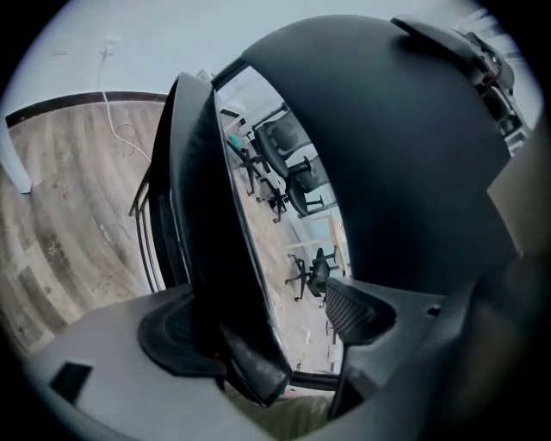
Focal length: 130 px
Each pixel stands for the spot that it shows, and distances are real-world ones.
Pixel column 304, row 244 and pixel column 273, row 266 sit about 0.53 metres from each other.
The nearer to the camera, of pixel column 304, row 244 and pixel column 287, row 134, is pixel column 287, row 134.
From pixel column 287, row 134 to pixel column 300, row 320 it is 2.57 metres.
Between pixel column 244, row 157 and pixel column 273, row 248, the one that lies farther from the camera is pixel column 273, row 248.
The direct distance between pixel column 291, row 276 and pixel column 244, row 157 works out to 1.72 metres.
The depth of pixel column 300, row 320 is 1.66 metres.
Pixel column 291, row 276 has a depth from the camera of 1.83 metres.
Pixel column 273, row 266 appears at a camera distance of 1.49 metres.
